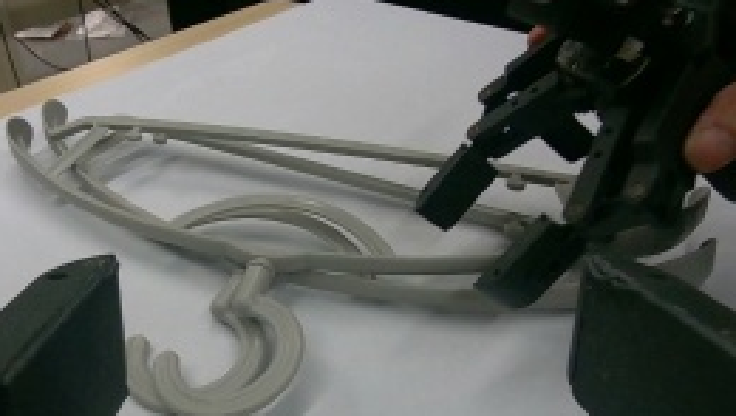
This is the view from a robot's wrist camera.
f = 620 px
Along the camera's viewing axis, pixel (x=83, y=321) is 0.078 m out.
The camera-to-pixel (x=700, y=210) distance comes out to 0.326 m.
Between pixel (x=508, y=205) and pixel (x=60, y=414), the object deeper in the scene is pixel (x=508, y=205).
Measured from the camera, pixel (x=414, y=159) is 0.394 m away.
